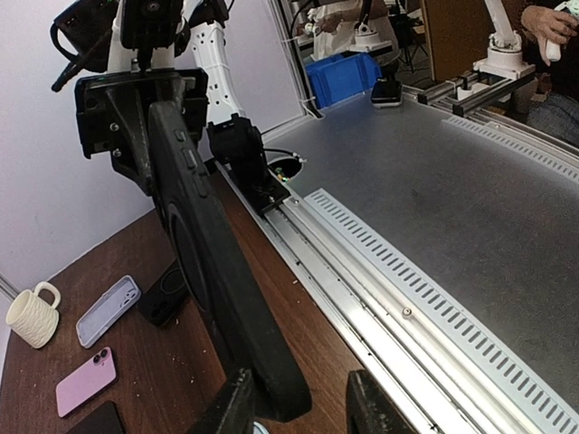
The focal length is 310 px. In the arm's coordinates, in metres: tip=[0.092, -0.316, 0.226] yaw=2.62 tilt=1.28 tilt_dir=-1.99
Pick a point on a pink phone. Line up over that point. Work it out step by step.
Pink phone: at (97, 372)
Spot straight below the gripper: (301, 384)
Offset right in the picture ~ -0.390 m
Offset up in the picture ~ 0.080 m
Picture right, in the arm's axes = (cos(yaw), sin(yaw)) = (cos(2.62), sin(2.62)) = (-0.867, 0.498)
Picture up, in the arm's axes = (-sin(yaw), cos(yaw)) = (-0.498, -0.867)
Move = offset right * picture right + offset up * picture up = -0.390 * (-0.867, 0.498) + 0.080 * (-0.498, -0.867) = (0.298, -0.264) m
Target = tip + move = (0.092, -0.316) + (0.298, -0.264) = (0.390, -0.580) m
Length of the move = sqrt(0.298**2 + (-0.264)**2) = 0.398 m
Already lined up (within 0.02 m)? 0.398 >= 0.02, so no
